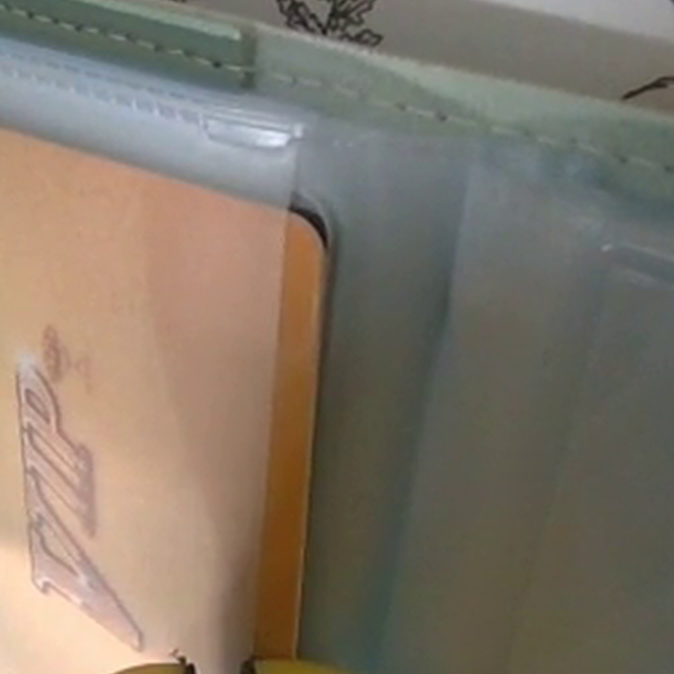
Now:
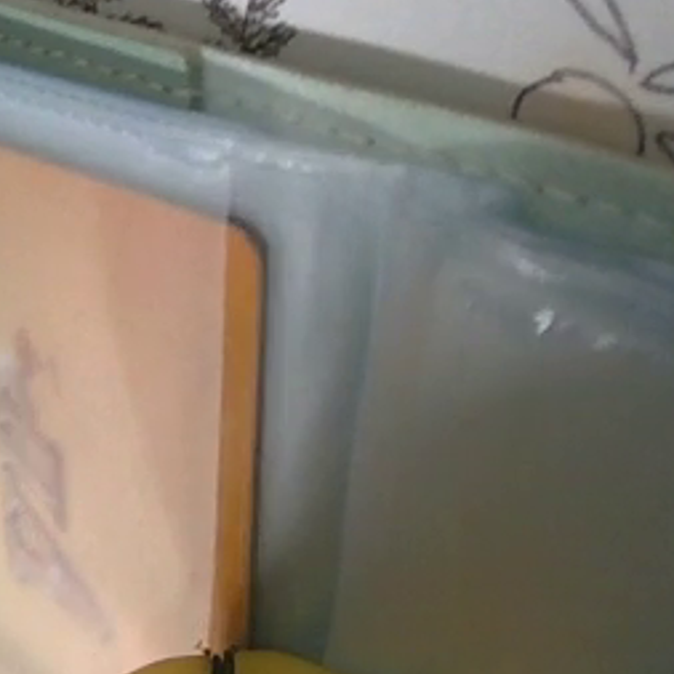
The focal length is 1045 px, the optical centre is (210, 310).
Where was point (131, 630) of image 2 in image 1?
[166, 637]
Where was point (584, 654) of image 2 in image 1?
out of view
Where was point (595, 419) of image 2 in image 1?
out of view
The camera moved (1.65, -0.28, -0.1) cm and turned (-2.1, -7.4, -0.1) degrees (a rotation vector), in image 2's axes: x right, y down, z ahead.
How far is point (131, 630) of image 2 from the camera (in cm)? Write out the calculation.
In image 1: (166, 637)
Lens distortion: small
Corrected for the turn = (166, 637) rotated by (2.1, 7.4, 0.1) degrees = (300, 596)
Disparity in x = 300 - 131 = 169 px
Pixels from centre = 300 - 210 = 90 px
Depth = (focal length * move right - pixels from centre * move ahead) / disparity = (1045 * 1.65 - 90 * (-0.1)) / 169 = (1724.25 - (-9)) / 169 = 1733.25 / 169 = 10.3 cm
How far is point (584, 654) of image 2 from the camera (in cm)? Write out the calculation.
In image 1: out of view, so can't triangulate
Depth ~ 6.8 cm
